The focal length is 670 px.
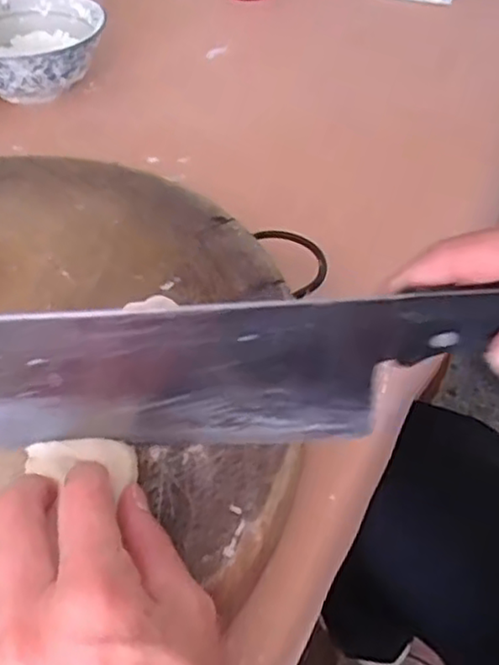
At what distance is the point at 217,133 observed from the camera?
91.4cm

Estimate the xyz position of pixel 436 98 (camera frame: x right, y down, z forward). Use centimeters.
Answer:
(25.2, -31.6, 88.6)

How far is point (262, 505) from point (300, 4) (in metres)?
0.687

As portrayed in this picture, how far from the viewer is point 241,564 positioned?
10.48 inches

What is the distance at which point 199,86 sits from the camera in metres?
0.861

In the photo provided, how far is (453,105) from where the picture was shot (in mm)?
892

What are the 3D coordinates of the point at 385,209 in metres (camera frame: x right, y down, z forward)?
(0.210, -0.192, 1.035)

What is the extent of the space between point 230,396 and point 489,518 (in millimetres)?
265

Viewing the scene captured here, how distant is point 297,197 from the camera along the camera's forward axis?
3.326 ft

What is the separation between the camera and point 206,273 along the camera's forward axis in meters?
0.375

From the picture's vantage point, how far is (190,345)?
24.5 cm

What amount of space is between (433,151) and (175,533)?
0.820 metres

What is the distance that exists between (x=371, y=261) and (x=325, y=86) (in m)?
0.325

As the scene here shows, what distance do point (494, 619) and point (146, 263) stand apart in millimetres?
318

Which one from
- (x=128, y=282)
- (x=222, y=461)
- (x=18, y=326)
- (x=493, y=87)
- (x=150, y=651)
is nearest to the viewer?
(x=150, y=651)

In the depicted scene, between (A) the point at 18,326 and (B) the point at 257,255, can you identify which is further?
(B) the point at 257,255

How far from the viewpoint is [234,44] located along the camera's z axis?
32.46 inches

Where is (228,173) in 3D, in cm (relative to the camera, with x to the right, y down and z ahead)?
(-3.2, -23.5, 96.9)

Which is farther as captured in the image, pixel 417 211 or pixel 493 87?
pixel 417 211

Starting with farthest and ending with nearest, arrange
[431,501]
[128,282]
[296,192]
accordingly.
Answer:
[296,192] > [431,501] > [128,282]

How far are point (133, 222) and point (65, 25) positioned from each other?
0.332 meters

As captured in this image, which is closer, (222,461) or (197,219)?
(222,461)

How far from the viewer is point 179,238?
394 mm
